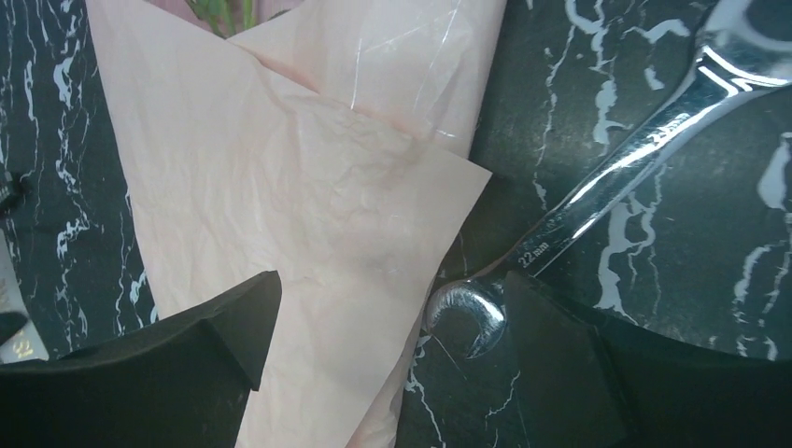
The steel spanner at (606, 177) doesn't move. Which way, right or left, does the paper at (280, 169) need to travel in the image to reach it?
right
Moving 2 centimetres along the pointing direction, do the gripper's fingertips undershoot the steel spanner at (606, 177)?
yes
